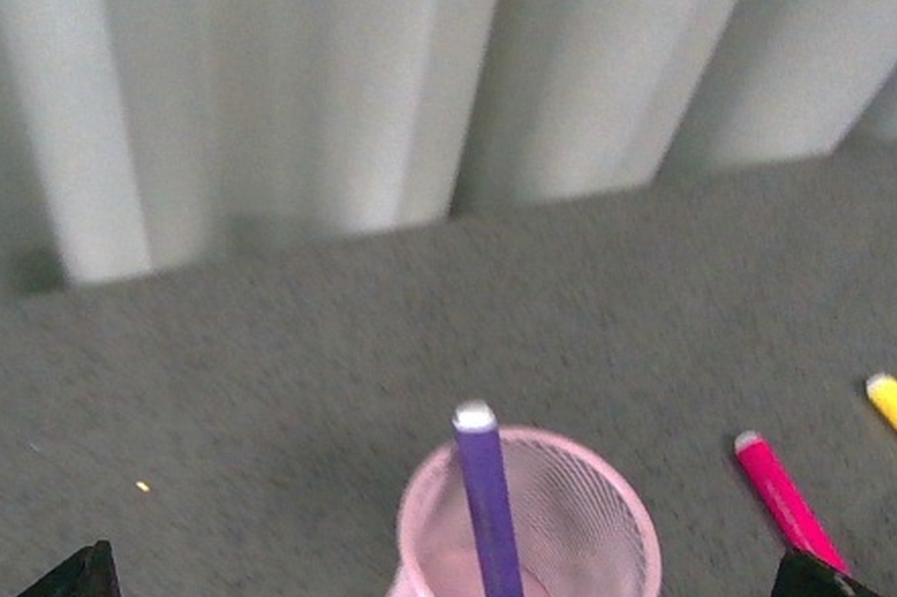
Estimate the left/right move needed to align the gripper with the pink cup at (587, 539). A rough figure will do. 0.08 m right, roughly.
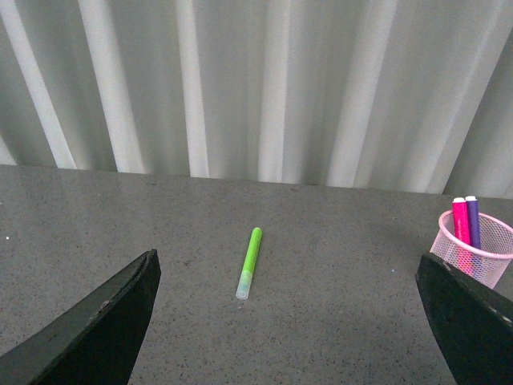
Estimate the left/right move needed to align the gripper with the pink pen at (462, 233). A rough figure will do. 0.24 m right, roughly.
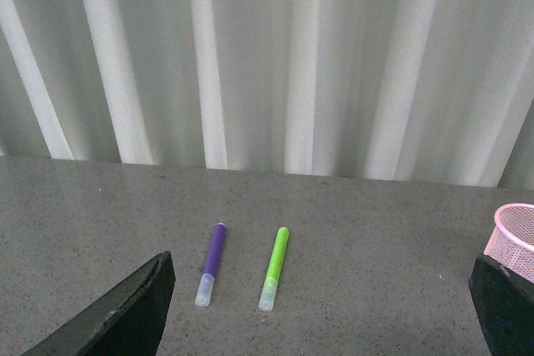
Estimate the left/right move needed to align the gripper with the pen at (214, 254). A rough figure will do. 0.10 m left, roughly.
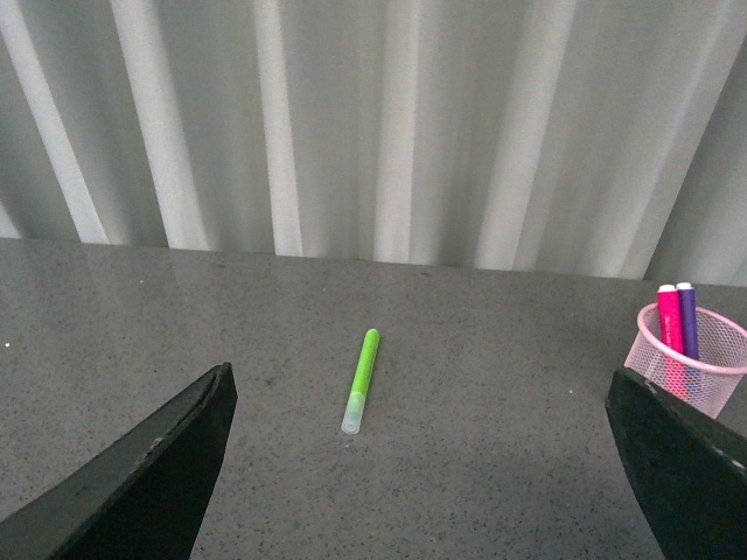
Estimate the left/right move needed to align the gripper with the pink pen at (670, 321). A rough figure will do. 0.24 m right, roughly.
